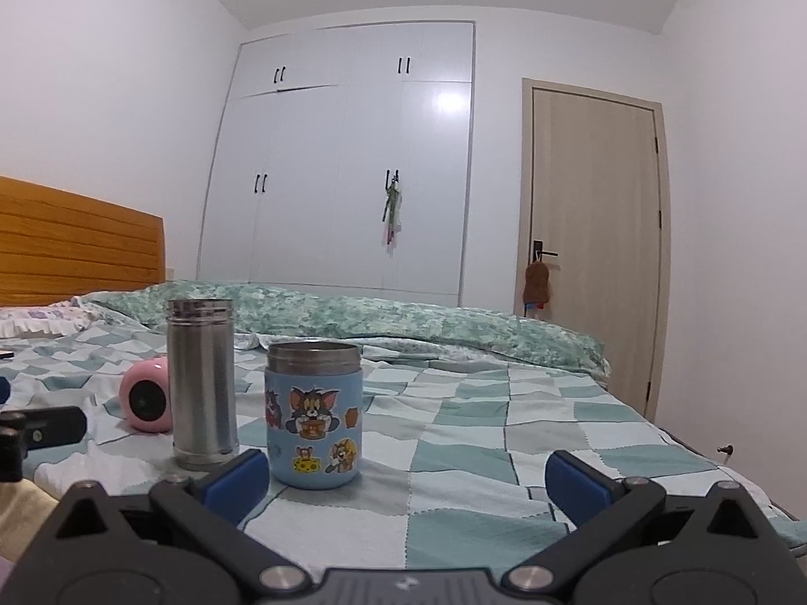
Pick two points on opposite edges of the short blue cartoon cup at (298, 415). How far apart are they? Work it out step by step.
True span ≈ 7.6 cm
Edges: (264, 415), (360, 415)
Span in pixels = 360 - 264 = 96 px
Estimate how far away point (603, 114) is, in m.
2.061
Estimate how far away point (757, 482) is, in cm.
116.0
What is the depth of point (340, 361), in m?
0.316
